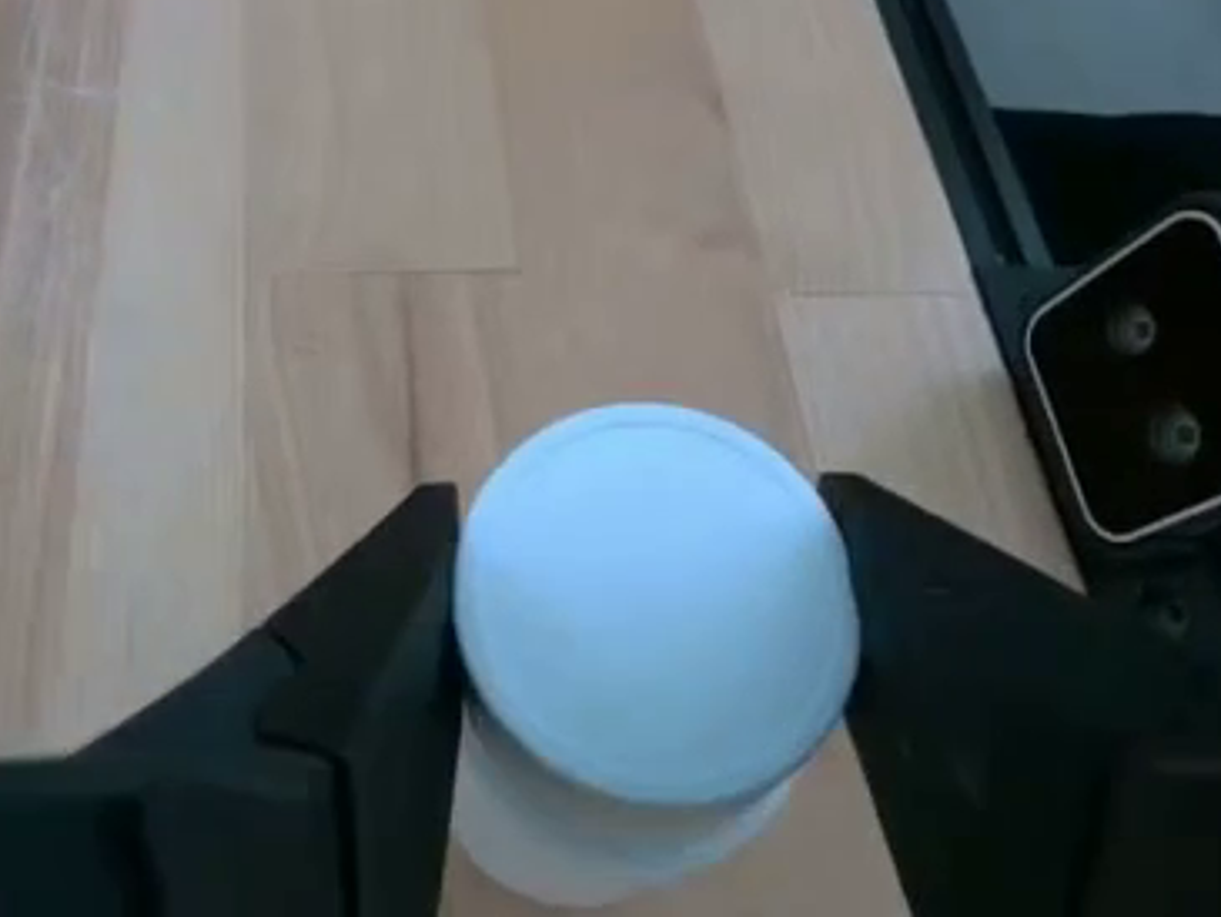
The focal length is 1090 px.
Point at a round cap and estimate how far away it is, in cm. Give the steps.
Position in the image: (650, 563)
Endpoints: (655, 406), (655, 801)
Apparent span = 801 - 406 = 395 px
True span ~ 3.1 cm
Distance = focal length * true span / apparent span = 1090 * 3.1 / 395 = 8.6 cm
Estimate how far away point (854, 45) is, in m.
0.226
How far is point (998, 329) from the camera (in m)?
0.194
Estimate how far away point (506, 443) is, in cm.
16.8
